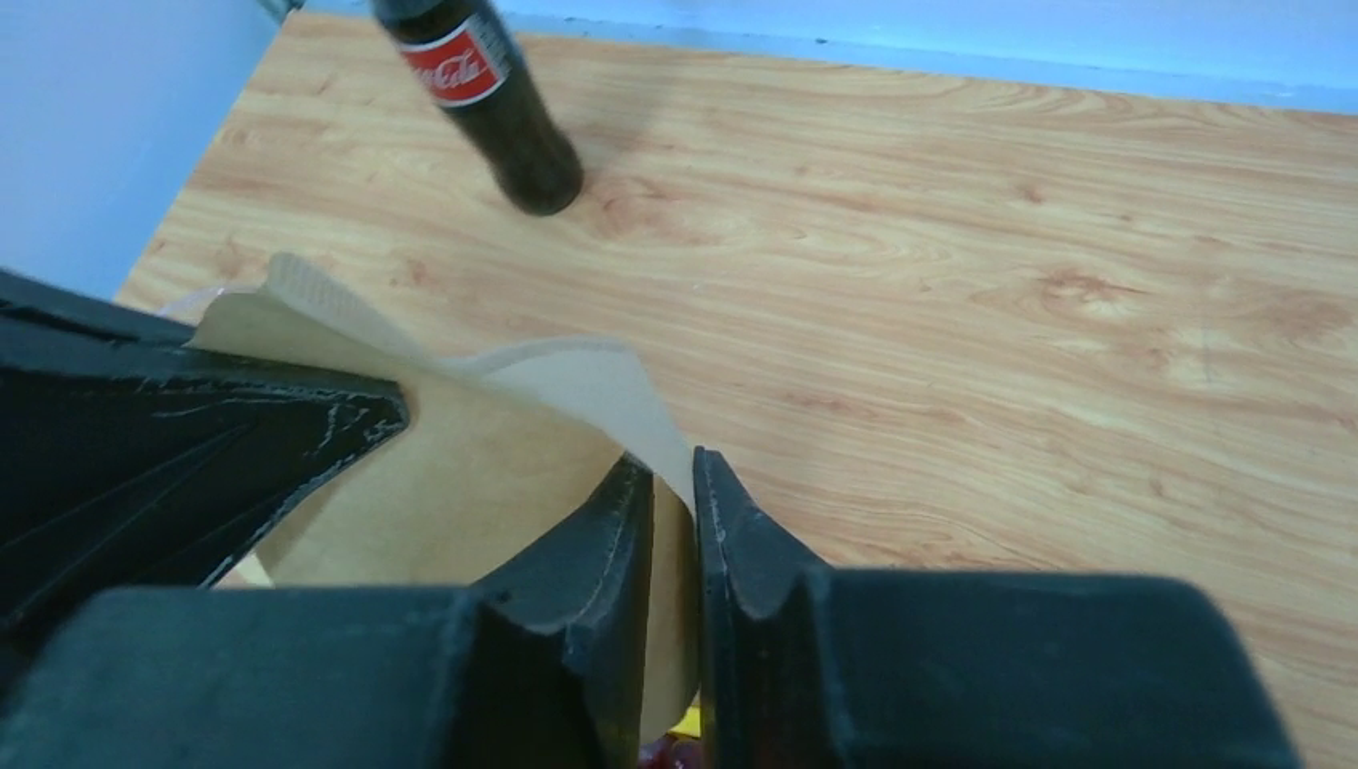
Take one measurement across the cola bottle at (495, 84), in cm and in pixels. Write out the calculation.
Real size ≈ 5.6 cm
Endpoints: (448, 117), (525, 64)
Size in the image = √((525 − 448)² + (117 − 64)²) = 93 px
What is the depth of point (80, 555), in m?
0.11
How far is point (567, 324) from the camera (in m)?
0.49
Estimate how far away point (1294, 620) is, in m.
0.33
